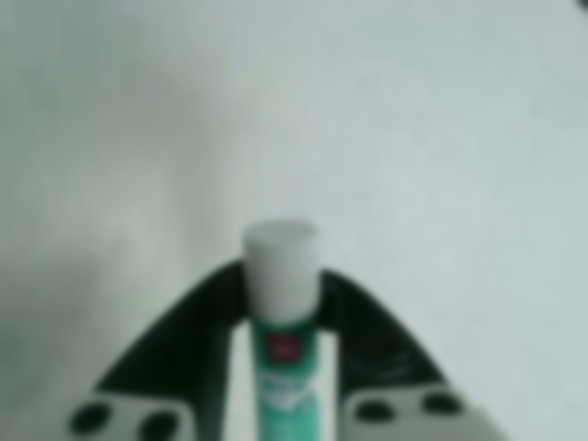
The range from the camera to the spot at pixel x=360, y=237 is 228mm.
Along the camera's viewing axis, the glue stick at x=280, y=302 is 120mm out.
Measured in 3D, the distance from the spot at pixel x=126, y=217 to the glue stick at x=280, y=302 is 121mm.
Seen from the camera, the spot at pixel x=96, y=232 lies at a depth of 204mm.
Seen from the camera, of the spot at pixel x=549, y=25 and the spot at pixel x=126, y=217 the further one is the spot at pixel x=549, y=25.
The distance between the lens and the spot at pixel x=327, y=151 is 223mm.
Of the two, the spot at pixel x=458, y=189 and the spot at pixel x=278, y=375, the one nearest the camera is the spot at pixel x=278, y=375.
